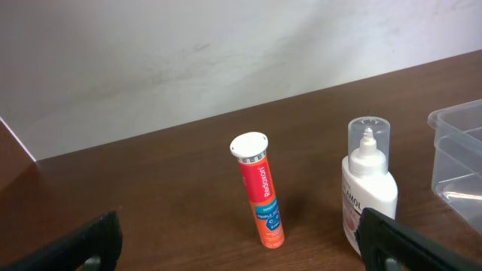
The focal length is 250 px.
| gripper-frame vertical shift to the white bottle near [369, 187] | down: 5.3 centimetres |
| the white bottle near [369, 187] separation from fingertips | 14.8 centimetres |
